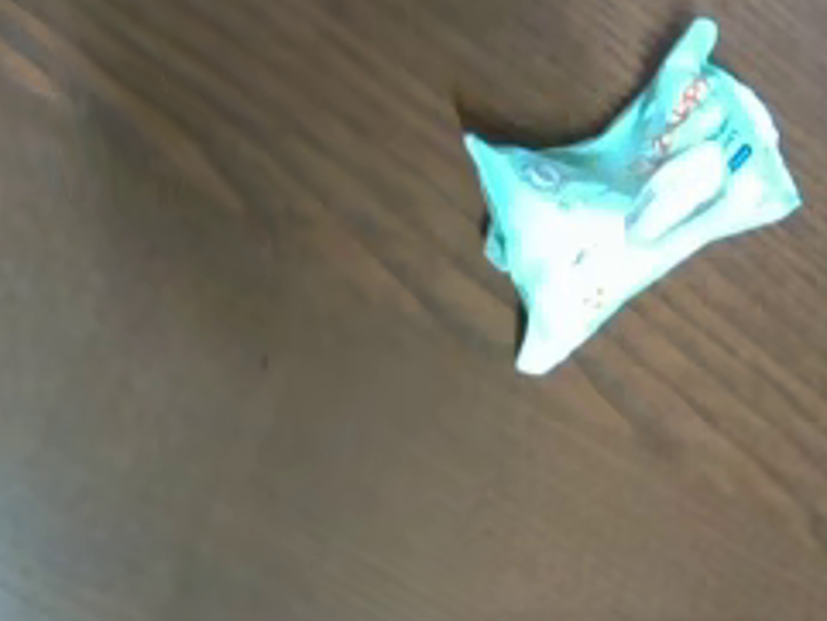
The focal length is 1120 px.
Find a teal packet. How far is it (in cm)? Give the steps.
Position in the image: (615, 204)
Endpoints: (490, 261), (769, 120)
Span in pixels = sqrt((769 - 490)^2 + (261 - 120)^2) = 313 px
Physical span: about 10.4 cm
Depth = focal length * physical span / span in pixels = 1120 * 10.4 / 313 = 37.2 cm
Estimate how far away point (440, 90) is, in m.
0.38
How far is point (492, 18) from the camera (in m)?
0.39
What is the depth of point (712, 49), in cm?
40.6
